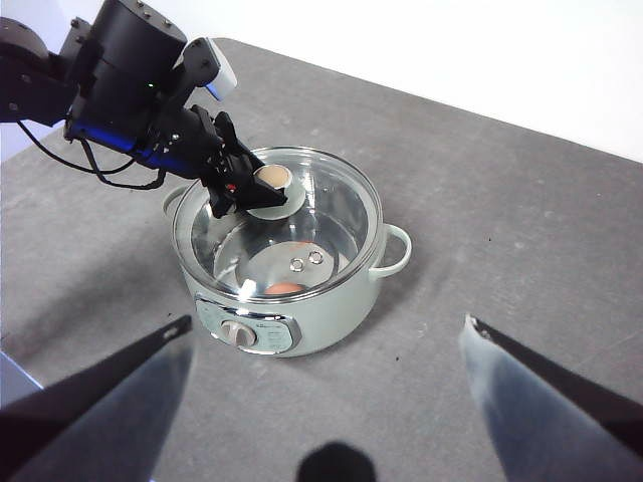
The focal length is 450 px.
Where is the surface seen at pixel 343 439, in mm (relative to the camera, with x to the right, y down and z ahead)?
(15, 216, 490)

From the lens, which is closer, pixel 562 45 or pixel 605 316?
pixel 605 316

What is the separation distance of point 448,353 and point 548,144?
461 mm

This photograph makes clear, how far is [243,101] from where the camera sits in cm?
91.3

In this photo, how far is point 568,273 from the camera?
62.3 cm

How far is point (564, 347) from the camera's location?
55.2cm

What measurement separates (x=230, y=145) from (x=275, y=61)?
2.089ft

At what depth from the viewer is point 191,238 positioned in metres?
0.526

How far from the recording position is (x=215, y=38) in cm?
110.7

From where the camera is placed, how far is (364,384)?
52.9 centimetres

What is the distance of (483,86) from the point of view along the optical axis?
0.833 m

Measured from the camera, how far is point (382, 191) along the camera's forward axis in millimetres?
737

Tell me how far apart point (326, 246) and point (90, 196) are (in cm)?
41.0

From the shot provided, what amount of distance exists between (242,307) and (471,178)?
468mm

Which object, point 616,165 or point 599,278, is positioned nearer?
point 599,278

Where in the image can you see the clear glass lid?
(301, 216)

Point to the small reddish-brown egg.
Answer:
(284, 287)

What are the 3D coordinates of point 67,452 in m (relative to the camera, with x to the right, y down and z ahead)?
(-0.044, 0.036, 0.076)

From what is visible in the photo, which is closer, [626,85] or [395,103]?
[626,85]
